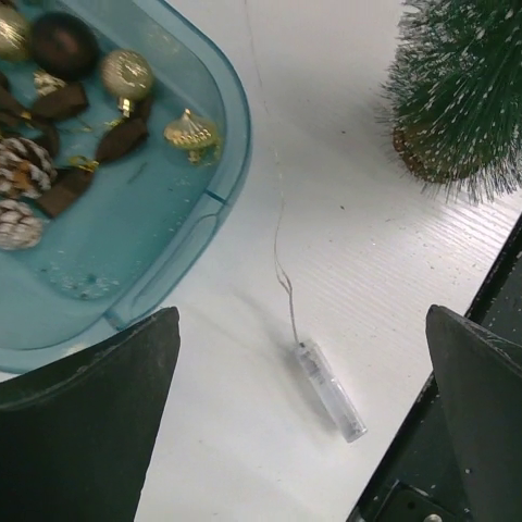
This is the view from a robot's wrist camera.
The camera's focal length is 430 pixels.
### With respect to the tray at (106, 261), where is the tree in depth from the camera: closer or farther? Format: JSON
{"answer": "closer"}

### Which is it for the tree to reach the dark red ball: farther from the camera, or closer to it? Format: JSON
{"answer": "farther"}

### To head to the dark red ball, should the pinecone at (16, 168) move down or up in the image? Format: JSON
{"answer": "up"}

### To get to the small gold ornament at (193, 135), does the dark red ball need to travel up or down in the frame? Format: JSON
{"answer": "down"}

### The small gold ornament doesn't move, so does the tree have to travel farther from the camera or closer to the camera to get to it? Format: JSON
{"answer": "farther"}

### From the pinecone, which vertical direction in the image leads to the tray at (106, 261)? Say up or down. Format: JSON
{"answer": "down"}

### vertically in the picture, does the tree go down or up to reach the tray at (106, 261)? Format: JSON
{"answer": "down"}

### If the tree stays put, must the gripper move to the right to align with it? Format: JSON
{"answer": true}

